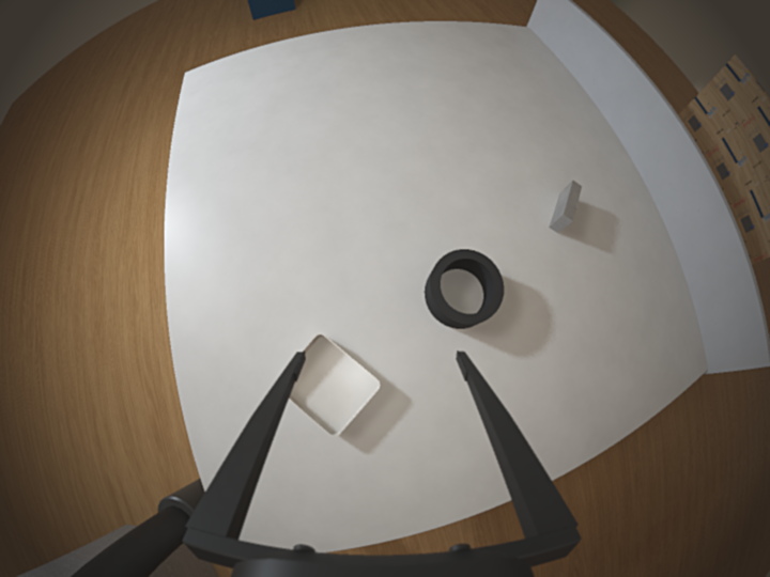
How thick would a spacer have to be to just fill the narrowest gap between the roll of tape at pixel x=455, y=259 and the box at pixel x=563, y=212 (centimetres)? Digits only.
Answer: 16
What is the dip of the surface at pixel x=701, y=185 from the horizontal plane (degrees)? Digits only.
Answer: 90
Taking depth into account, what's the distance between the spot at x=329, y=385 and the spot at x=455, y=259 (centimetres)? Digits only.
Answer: 24
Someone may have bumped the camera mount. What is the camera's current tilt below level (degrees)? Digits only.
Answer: 75
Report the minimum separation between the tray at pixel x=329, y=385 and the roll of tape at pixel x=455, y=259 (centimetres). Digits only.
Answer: 12
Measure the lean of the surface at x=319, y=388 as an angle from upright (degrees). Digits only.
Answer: 90
